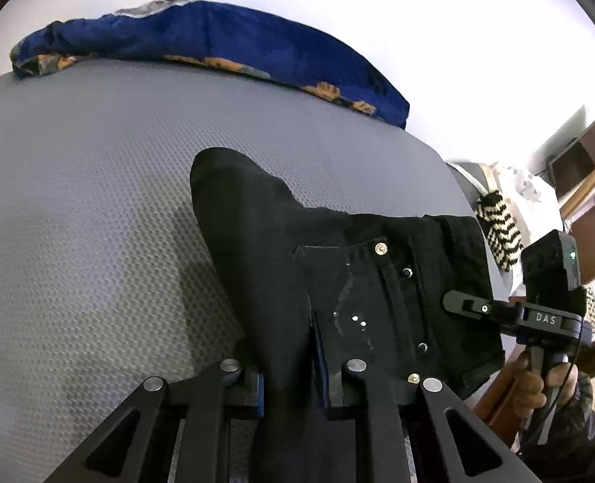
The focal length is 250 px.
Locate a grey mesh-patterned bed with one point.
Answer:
(86, 220)

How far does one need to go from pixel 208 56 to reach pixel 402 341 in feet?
1.469

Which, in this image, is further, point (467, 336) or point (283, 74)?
point (283, 74)

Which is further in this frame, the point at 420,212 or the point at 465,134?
the point at 465,134

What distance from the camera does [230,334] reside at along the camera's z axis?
160 mm

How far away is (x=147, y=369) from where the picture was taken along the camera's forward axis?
12.1 cm

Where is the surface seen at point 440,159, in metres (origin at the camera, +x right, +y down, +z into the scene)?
(0.427, -0.248, 0.633)

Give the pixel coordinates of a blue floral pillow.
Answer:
(209, 40)

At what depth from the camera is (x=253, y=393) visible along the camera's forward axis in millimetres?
67

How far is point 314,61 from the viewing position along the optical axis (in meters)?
0.355

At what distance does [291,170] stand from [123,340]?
232mm

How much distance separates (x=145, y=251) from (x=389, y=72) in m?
0.626

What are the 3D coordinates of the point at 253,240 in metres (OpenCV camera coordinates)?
(-0.019, 0.000, 0.108)

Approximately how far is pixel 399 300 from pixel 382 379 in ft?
0.407

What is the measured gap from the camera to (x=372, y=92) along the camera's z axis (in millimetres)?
434

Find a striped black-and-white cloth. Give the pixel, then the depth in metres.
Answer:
(499,228), 0.616 metres

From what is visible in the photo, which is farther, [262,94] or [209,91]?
[262,94]

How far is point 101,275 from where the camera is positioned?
0.133 m

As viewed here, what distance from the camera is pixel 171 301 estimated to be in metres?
0.151

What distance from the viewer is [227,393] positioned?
66mm
